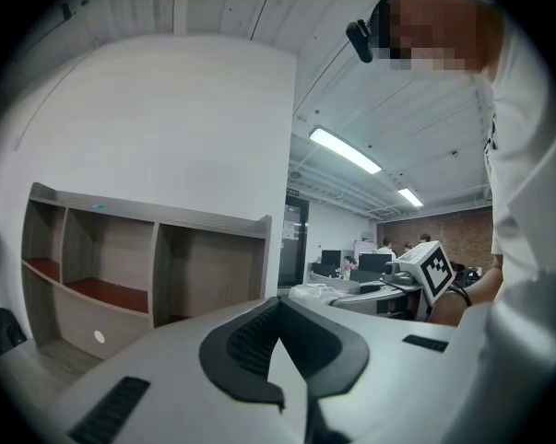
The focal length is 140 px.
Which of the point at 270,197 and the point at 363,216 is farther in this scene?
the point at 363,216

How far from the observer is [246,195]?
1.538 feet

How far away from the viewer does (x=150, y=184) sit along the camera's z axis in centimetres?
35.0

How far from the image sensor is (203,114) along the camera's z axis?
446 millimetres

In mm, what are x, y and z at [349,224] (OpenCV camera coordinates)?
(2382, 68, 4311)

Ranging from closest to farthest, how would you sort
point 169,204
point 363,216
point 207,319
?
1. point 207,319
2. point 169,204
3. point 363,216

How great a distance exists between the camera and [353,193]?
10.602ft

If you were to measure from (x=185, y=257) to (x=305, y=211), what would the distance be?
3.71 metres

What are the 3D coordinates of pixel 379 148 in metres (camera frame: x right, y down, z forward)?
(1.624, -1.189, 1.805)

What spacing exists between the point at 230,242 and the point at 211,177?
0.23 meters

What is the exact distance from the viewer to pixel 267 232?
1.105ft

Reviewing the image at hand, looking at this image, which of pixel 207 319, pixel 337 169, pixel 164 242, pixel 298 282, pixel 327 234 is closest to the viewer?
pixel 207 319

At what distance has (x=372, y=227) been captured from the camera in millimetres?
4690

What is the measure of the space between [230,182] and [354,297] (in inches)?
18.16

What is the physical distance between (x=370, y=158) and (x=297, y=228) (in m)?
2.50

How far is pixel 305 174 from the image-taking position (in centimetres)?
263.7

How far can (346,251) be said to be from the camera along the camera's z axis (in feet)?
12.99

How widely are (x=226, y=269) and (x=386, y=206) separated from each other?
4.66m

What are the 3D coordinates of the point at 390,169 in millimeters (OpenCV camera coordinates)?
(2228, -1049, 2239)

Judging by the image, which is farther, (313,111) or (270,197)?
(313,111)

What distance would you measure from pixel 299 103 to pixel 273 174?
5.055 feet

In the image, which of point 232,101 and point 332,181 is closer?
point 232,101

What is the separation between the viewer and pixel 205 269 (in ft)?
1.25
